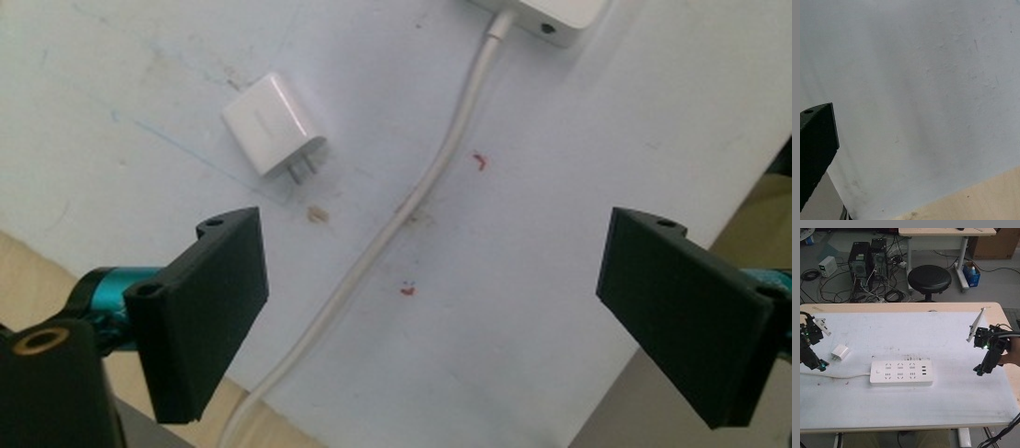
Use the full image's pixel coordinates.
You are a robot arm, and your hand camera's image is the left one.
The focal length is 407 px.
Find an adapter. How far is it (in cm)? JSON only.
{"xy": [275, 123], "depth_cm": 24.3}
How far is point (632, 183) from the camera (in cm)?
24.4
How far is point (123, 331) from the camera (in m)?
0.07
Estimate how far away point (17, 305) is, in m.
0.31
